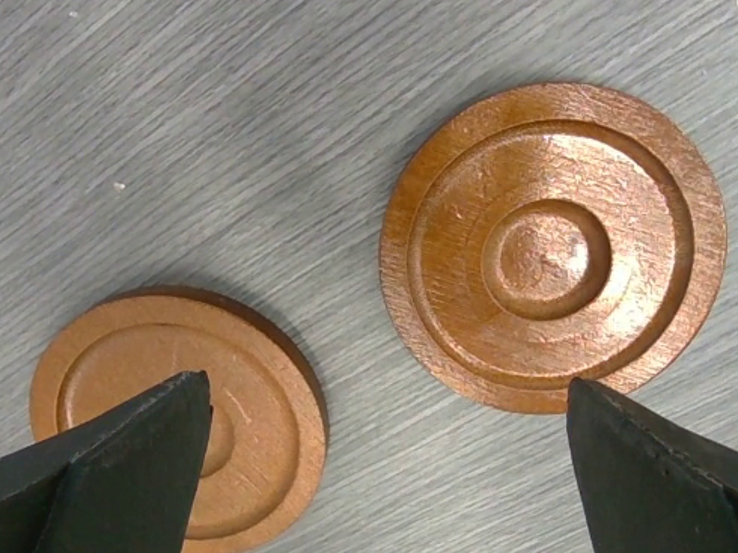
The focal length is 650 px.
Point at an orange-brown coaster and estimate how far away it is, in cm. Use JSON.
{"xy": [160, 333], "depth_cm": 22.6}
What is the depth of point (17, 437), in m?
0.254
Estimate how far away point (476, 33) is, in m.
0.195
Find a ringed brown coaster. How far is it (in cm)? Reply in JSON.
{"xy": [555, 235], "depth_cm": 21.0}
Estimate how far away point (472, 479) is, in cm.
25.0
